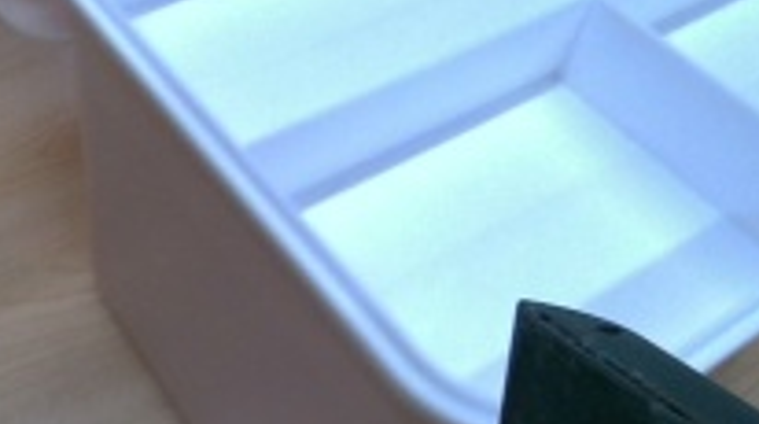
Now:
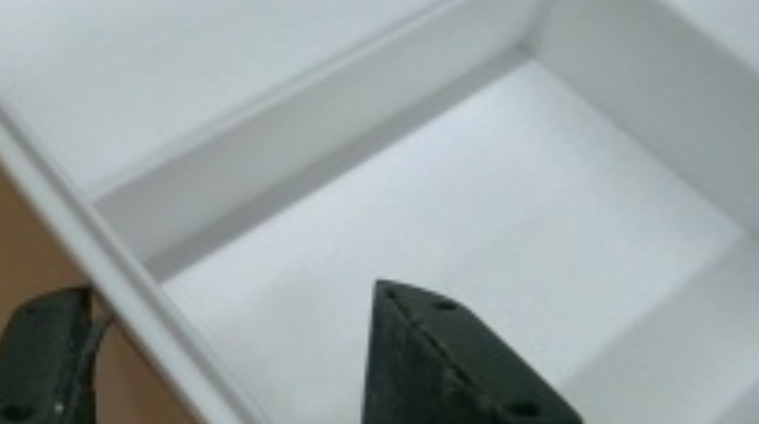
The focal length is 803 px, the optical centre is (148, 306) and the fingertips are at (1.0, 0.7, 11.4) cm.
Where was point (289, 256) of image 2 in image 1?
[363, 216]
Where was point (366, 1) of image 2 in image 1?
[442, 38]
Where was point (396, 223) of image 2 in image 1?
[442, 198]
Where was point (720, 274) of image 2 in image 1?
[696, 245]
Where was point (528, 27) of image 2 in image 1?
[559, 60]
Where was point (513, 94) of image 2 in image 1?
[544, 109]
